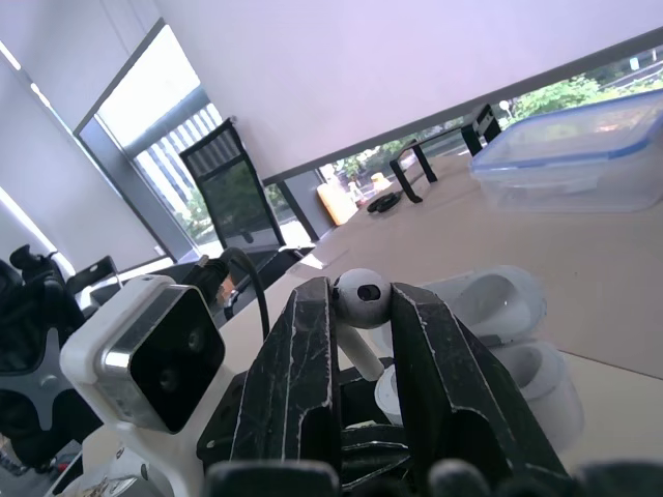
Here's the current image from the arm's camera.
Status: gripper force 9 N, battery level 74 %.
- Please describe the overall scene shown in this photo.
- The photo shows a tilted view across a light-coloured table in a room with windows and pale blinds. A dark gripper holds a small white object in front of white, hollow pieces, with a clear plastic container farther back on the table. A white device with a glossy black face is at the left, and office chairs and greenery outside are visible in the background.
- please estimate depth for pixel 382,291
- 0.092 m
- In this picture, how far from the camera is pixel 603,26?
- 0.605 m
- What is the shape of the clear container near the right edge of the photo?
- Rectangular, box-like
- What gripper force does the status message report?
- 9 N
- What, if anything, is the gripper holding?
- A small white object resembling an earbud
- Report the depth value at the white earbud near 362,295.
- 0.091 m
